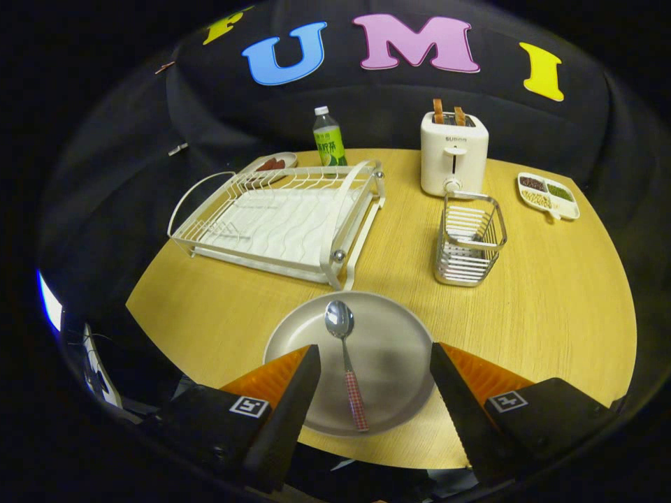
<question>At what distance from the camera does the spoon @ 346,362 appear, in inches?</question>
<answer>I'd say 9.3 in.</answer>
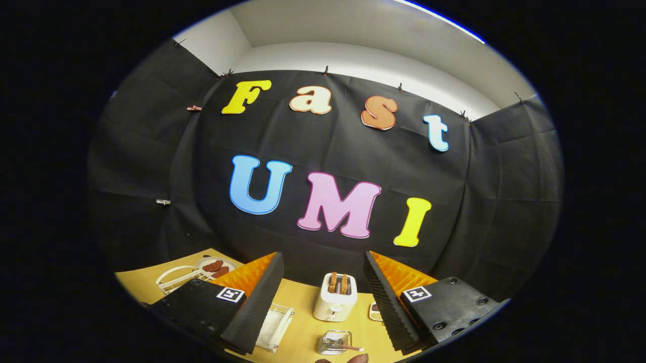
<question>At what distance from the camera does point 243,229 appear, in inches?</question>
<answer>I'd say 29.9 in.</answer>
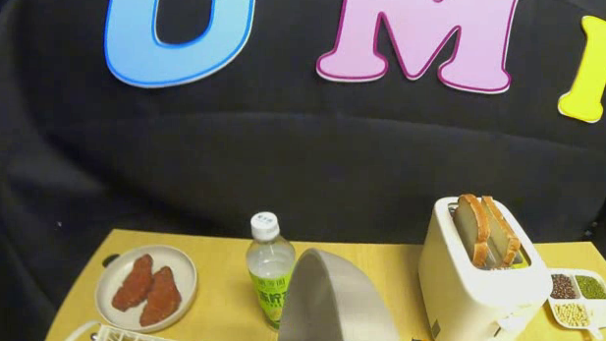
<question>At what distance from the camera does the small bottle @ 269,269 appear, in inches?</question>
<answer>I'd say 13.6 in.</answer>
